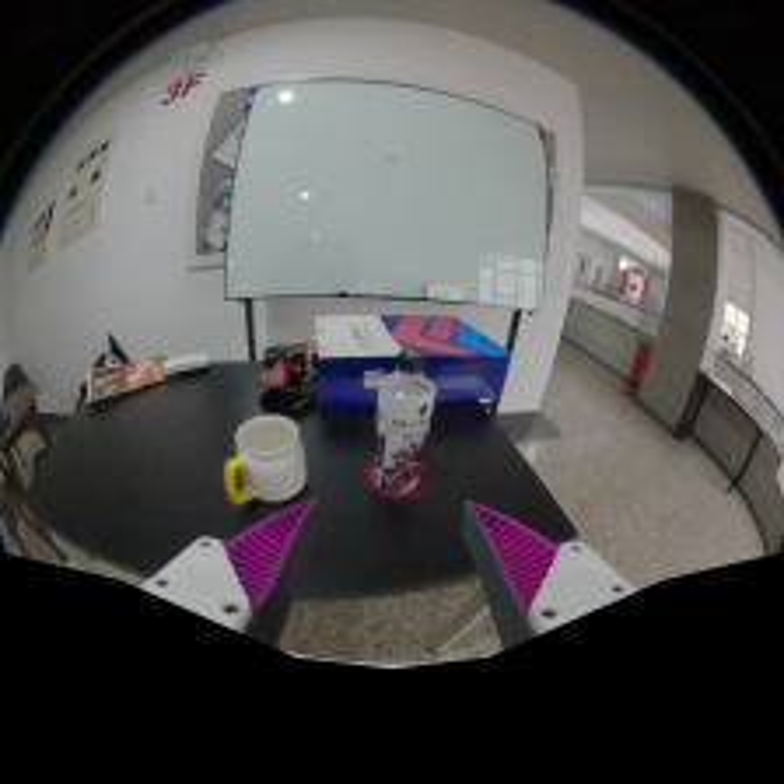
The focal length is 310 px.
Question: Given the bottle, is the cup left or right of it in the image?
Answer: Left.

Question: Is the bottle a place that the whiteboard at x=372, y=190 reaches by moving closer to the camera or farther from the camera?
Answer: Closer.

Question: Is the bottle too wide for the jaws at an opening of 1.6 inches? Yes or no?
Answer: Yes.

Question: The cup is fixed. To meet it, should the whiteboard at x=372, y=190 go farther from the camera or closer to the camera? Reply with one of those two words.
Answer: Closer.

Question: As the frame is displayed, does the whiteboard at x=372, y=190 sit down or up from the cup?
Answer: Up.

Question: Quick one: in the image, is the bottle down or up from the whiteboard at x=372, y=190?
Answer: Down.

